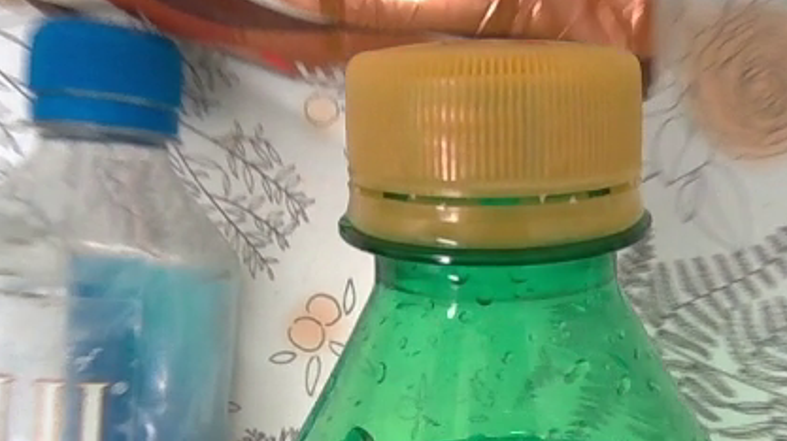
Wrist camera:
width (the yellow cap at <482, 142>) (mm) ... 20
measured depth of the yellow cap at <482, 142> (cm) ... 7
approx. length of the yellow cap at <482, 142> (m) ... 0.03
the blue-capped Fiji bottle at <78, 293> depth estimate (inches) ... 5
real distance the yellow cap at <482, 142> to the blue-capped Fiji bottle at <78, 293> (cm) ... 11
